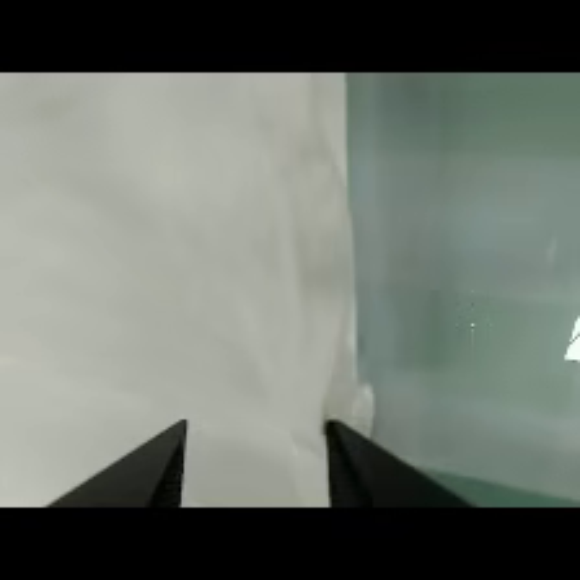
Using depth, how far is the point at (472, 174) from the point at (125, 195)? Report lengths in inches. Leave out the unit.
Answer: 4.0
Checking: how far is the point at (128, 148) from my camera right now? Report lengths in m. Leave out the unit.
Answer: 0.171
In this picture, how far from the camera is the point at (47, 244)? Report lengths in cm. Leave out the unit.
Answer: 21.9
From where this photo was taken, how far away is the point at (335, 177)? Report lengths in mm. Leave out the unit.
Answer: 152
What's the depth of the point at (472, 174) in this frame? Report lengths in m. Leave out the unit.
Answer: 0.137
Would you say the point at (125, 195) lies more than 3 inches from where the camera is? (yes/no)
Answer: yes
